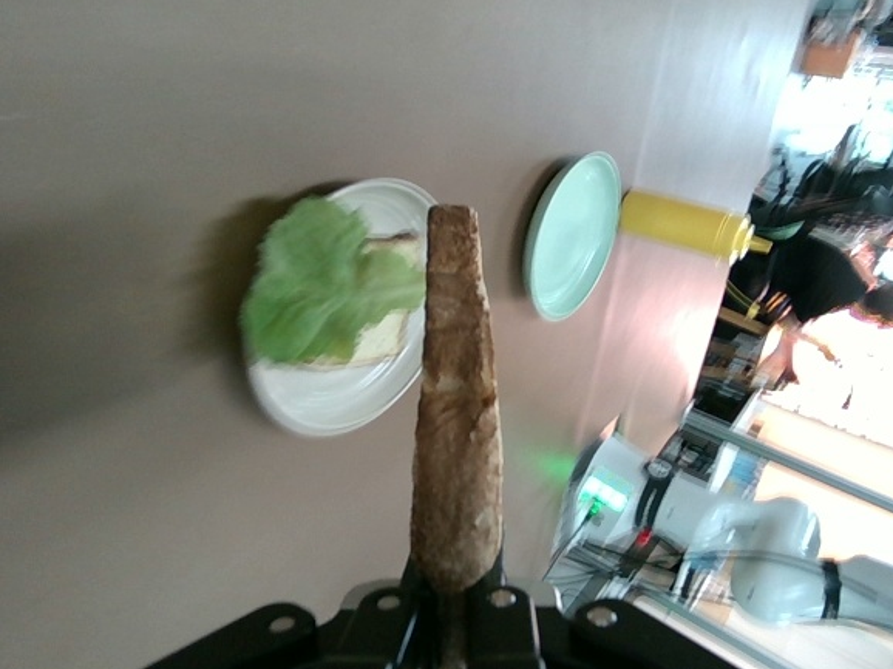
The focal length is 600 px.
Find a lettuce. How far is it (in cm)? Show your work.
Position in the image: (325, 286)
Edge pixels: (266, 358), (364, 244)
Apparent size = √((364 - 266)² + (358 - 244)²) = 150 px
True size ≈ 10.3 cm
Distance = focal length · true size / apparent size = 600 · 10.3 / 150 = 41.2 cm
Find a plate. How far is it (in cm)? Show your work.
Position in the image: (572, 235)
Edge pixels: (540, 315), (603, 153)
Apparent size = √((603 - 540)² + (315 - 153)²) = 174 px
True size ≈ 20.0 cm
Distance = focal length · true size / apparent size = 600 · 20.0 / 174 = 69.0 cm
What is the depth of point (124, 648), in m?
0.401
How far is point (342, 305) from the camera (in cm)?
40.9
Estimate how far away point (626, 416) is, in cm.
123.1
